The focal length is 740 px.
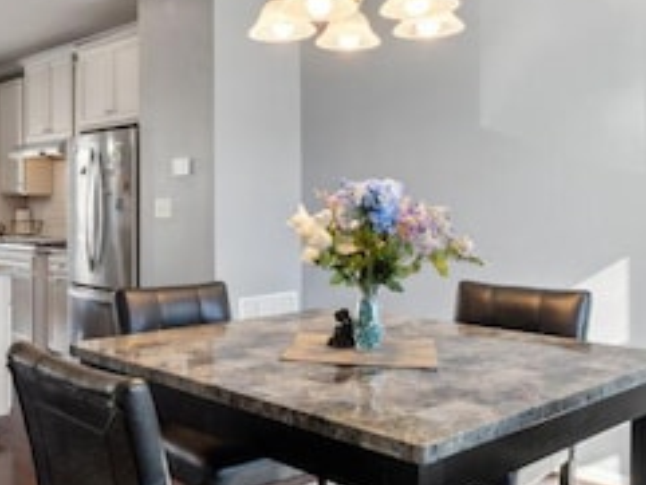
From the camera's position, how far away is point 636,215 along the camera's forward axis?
3.41m

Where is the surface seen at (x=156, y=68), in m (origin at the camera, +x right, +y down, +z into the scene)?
(-1.02, -1.07, 4.33)

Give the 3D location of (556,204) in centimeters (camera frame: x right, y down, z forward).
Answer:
(101, -19, 362)

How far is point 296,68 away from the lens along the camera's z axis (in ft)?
14.7

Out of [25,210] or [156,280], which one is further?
[25,210]

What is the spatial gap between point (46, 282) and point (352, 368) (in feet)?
14.6

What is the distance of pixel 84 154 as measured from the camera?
5.06m

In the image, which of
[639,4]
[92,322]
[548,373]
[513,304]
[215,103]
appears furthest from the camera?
[92,322]

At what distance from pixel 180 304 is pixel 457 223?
1.85 metres

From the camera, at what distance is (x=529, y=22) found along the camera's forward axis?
3631mm

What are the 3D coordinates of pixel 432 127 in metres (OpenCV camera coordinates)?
(0.53, -0.61, 3.96)

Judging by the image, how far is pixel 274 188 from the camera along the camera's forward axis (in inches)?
172

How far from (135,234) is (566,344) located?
3.02 meters

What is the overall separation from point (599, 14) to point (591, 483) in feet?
6.78

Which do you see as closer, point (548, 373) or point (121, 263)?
point (548, 373)

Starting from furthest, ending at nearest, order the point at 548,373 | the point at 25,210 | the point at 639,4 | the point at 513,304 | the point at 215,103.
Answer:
the point at 25,210
the point at 215,103
the point at 639,4
the point at 513,304
the point at 548,373

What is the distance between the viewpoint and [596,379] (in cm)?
180

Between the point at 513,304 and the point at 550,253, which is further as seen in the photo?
the point at 550,253

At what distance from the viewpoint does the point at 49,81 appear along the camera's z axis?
5872mm

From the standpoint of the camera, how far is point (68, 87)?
5632 mm

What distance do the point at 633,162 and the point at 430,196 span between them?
96 centimetres

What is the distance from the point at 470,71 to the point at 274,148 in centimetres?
118

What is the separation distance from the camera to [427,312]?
4062 mm
